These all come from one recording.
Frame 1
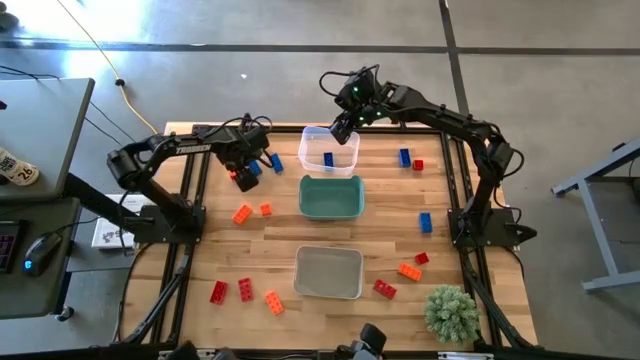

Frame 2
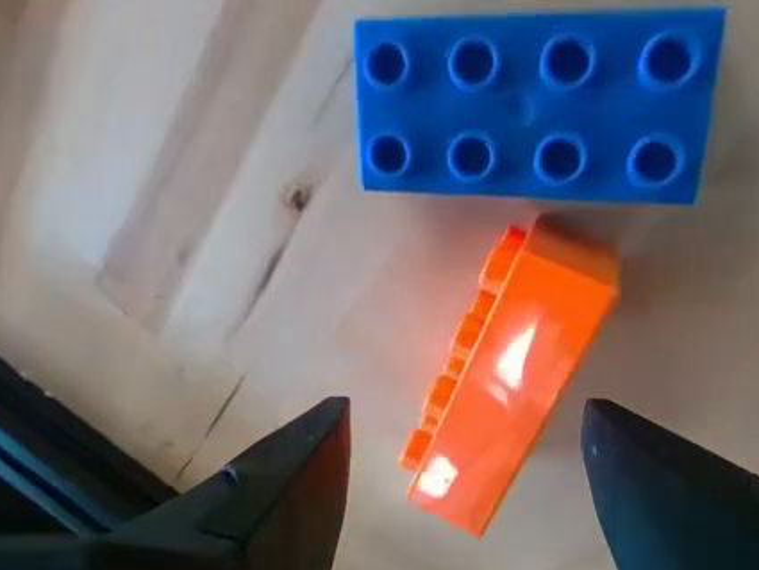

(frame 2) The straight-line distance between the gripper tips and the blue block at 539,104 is 59 millimeters.
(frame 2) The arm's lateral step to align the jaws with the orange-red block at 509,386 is 7 millimeters to the right.
